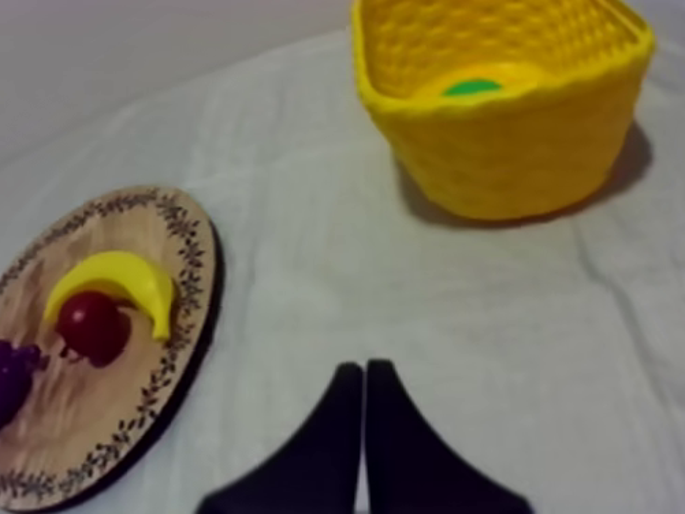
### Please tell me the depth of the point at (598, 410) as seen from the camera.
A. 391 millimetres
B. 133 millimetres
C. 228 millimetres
C

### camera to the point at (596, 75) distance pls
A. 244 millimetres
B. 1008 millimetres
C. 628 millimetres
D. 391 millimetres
A

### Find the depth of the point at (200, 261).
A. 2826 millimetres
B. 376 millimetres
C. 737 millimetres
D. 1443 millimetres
B

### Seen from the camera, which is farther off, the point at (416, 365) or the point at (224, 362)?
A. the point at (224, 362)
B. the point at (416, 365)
A

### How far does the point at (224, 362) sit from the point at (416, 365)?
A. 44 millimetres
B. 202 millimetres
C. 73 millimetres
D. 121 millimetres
D

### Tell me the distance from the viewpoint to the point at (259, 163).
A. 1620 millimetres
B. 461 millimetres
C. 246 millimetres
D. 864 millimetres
B

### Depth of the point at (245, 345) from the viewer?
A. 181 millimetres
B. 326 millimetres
B

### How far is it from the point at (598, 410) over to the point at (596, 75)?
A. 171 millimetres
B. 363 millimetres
A

